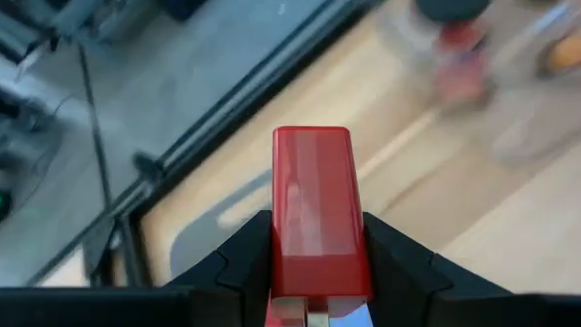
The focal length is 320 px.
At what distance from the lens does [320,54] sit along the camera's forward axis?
37.4 centimetres

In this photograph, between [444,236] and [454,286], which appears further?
[444,236]

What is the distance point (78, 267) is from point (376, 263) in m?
0.423

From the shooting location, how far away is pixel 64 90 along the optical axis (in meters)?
3.094

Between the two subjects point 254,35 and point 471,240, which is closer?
point 471,240

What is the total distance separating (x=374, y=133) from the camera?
0.298 meters

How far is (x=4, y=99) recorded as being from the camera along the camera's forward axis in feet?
8.540

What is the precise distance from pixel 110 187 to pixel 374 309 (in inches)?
87.77

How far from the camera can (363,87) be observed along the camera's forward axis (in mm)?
327

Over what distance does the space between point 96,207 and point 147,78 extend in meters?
1.014

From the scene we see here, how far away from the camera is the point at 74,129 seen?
8.564 ft

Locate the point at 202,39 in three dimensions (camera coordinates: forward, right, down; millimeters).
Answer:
(2259, -620, -876)

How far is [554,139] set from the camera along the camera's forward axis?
0.745 feet

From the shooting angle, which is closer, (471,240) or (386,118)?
(471,240)

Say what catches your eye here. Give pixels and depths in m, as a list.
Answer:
- red clip (316, 211): 0.093 m

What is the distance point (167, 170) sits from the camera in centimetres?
39.2

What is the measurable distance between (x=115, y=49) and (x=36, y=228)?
1.691 m

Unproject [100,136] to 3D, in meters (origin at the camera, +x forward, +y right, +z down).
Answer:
(2.347, -1.415, -0.202)
